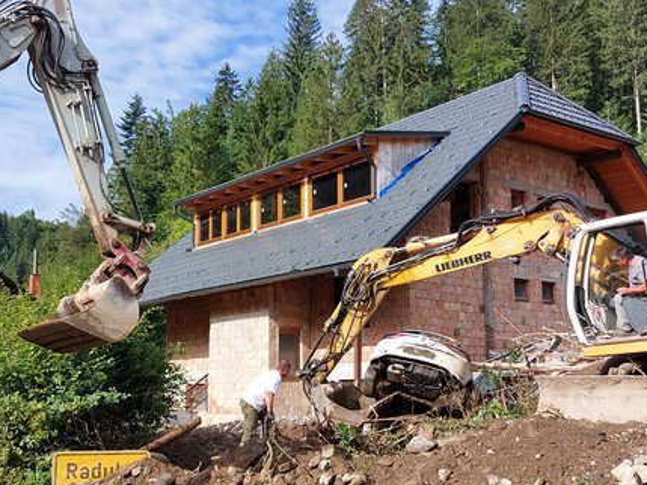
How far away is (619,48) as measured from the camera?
66.0 meters

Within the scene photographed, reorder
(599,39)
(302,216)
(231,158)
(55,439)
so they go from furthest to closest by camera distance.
(599,39)
(231,158)
(302,216)
(55,439)

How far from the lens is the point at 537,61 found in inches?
2635

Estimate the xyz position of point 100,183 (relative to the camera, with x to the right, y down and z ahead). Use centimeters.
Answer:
(-233, -62, 858)

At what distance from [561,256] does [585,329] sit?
3.31 ft

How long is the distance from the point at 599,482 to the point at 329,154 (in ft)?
40.3

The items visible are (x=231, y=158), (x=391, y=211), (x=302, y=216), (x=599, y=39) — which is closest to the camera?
(x=391, y=211)

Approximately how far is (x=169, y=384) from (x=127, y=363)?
0.96 meters

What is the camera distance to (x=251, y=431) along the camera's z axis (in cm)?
1072

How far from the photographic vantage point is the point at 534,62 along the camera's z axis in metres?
66.8

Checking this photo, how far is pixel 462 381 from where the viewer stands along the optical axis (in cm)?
1194

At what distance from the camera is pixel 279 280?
55.7 ft

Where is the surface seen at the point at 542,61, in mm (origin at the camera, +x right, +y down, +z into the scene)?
(16811, -13993, 66243)

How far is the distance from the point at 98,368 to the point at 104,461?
1718 millimetres

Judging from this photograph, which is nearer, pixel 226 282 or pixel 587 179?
pixel 226 282

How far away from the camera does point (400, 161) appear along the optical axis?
19151 mm

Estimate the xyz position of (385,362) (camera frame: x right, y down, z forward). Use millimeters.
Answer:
(894, 1748, 12146)

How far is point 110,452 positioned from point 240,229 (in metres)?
11.9

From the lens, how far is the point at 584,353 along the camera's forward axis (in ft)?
33.9

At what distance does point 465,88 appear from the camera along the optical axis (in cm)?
5897

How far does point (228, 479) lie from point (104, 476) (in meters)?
1.86

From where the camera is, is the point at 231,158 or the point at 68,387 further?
the point at 231,158
